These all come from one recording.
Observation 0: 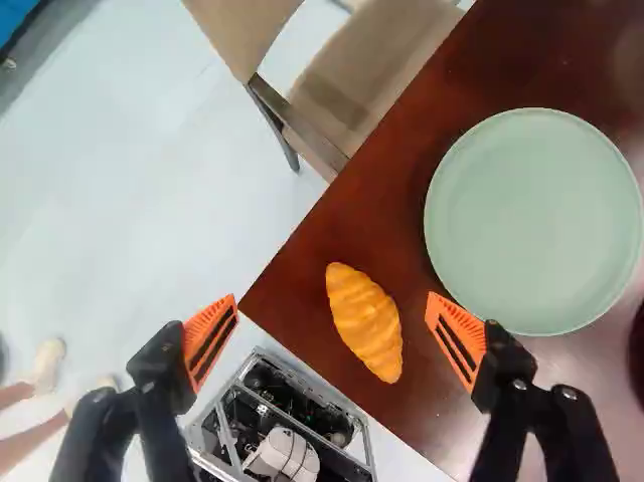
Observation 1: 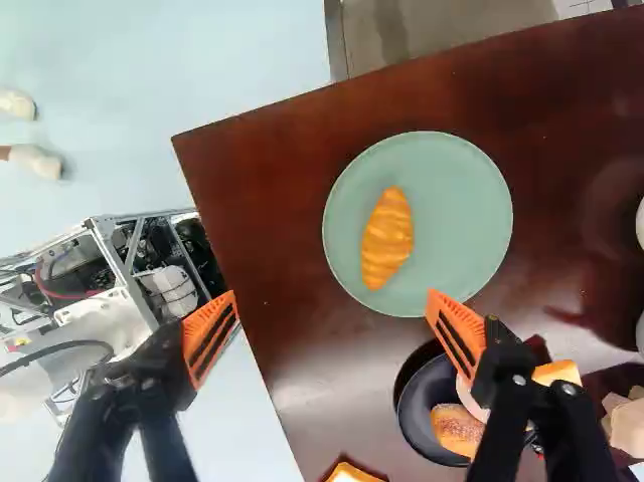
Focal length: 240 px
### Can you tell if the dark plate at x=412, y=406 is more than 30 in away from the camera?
No

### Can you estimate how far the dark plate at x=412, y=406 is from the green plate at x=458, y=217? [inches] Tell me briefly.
approx 13.0 in

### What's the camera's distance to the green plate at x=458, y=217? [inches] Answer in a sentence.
Its depth is about 13.2 in.

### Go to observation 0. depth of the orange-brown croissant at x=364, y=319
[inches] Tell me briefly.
9.6 in, roughly.

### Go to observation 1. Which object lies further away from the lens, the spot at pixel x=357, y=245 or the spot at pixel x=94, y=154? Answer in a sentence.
I'd go with the spot at pixel x=94, y=154.

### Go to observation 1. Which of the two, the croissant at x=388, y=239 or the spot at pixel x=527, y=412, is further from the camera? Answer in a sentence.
The croissant at x=388, y=239 is farther.

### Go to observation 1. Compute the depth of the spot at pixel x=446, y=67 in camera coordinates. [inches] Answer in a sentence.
Its depth is about 11.9 in.

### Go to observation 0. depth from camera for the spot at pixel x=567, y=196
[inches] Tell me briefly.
10.8 in or so.

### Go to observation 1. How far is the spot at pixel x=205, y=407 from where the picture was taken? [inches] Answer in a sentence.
It's roughly 51.4 in from the lens.

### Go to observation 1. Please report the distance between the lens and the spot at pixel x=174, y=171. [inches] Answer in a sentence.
The spot at pixel x=174, y=171 sits about 41.1 in away.

